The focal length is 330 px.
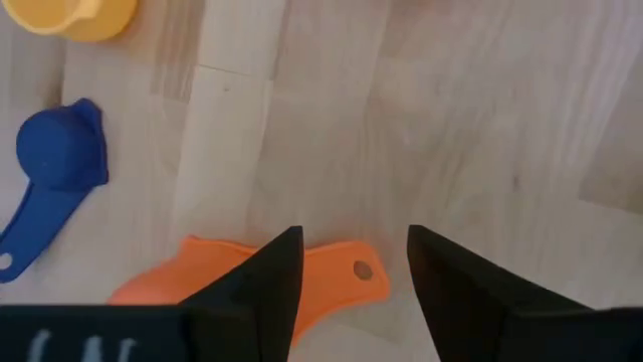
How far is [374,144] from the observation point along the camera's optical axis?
0.145 meters

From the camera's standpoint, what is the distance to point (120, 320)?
0.035 meters

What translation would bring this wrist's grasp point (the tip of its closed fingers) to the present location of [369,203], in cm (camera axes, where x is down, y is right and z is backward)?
(-0.9, 1.0, -3.9)

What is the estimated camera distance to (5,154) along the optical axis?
0.218 meters

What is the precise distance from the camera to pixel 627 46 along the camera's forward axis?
0.115 meters

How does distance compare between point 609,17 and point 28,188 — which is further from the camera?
point 28,188

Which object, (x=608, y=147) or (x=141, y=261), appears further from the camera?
(x=141, y=261)

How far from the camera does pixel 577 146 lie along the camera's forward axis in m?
0.123

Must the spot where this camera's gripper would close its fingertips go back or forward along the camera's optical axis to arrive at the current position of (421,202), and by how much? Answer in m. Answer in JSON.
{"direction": "forward", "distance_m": 0.032}

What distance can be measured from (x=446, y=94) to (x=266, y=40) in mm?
87

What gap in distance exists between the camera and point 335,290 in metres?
0.146

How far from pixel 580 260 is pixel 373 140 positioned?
9.5cm

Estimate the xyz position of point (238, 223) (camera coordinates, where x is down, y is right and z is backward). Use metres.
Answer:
(0.021, -0.044, -0.170)

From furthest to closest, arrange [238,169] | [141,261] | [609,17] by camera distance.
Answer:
1. [141,261]
2. [238,169]
3. [609,17]

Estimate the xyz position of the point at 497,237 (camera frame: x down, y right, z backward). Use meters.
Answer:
(0.023, 0.072, -0.134)

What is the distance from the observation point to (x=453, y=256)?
0.079 m

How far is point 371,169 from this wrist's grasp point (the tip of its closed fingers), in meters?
0.046

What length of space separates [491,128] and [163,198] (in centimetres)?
17.0

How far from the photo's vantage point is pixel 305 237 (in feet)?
0.522

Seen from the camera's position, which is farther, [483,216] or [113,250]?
[113,250]

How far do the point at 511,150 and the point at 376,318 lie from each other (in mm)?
95

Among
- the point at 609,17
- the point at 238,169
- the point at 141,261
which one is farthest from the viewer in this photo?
the point at 141,261

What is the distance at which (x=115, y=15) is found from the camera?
161 millimetres

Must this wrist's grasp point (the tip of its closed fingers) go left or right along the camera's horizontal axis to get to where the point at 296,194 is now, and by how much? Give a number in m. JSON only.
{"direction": "left", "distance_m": 0.023}

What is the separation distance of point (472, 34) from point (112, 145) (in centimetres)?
19.7

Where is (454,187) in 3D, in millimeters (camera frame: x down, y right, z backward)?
(2, 55, -137)

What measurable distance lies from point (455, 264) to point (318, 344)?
0.113 m
